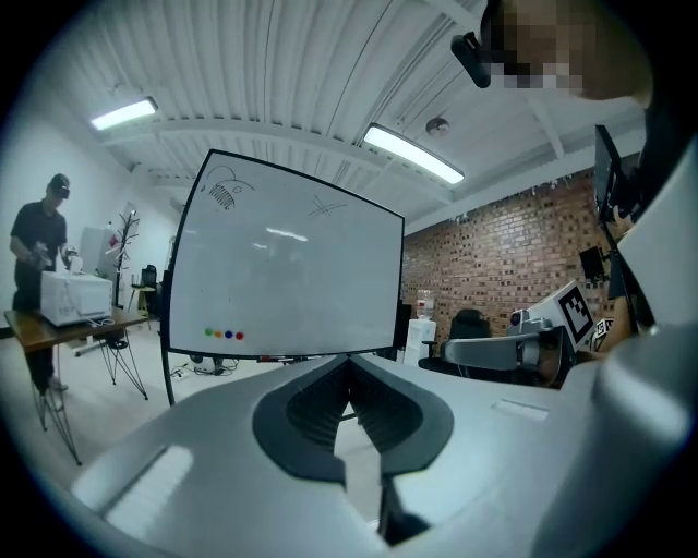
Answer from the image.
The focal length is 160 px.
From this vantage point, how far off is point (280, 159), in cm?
199.0
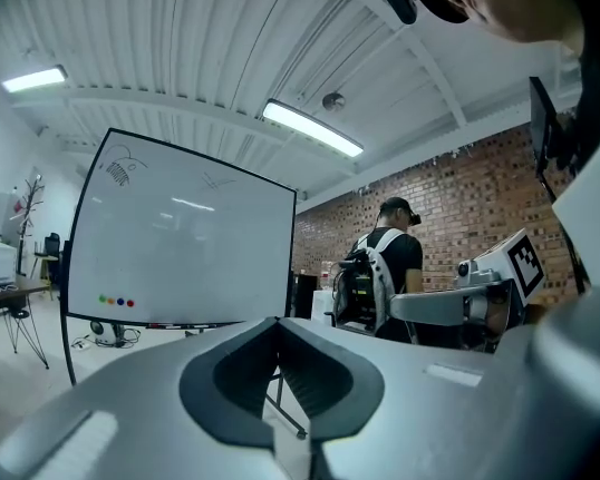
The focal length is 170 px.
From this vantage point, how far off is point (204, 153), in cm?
237.5
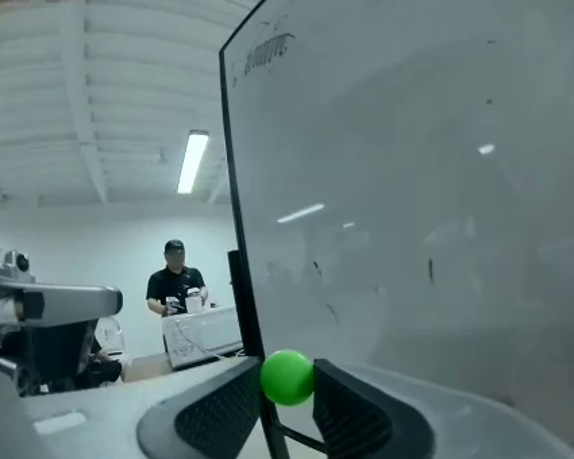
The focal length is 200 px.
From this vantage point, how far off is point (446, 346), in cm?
12.5
